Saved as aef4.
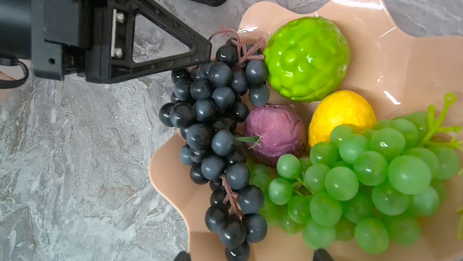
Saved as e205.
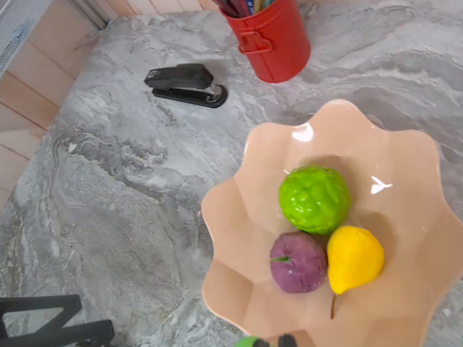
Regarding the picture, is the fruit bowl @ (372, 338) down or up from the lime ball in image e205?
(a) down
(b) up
(a) down
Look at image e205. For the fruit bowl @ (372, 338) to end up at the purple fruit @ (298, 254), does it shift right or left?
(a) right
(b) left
(b) left
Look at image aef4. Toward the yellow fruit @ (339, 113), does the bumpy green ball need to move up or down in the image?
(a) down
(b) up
(a) down
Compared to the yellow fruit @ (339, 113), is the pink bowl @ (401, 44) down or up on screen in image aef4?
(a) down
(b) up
(b) up
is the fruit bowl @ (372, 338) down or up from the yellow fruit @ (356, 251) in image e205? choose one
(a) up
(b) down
(b) down
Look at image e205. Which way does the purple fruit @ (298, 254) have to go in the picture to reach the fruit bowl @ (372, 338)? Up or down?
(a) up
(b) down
(b) down
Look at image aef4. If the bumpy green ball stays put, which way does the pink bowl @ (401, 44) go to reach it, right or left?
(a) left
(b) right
(a) left
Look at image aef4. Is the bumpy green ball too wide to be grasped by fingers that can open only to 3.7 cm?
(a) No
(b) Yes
(b) Yes
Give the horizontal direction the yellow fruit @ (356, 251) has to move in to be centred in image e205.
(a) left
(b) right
(a) left
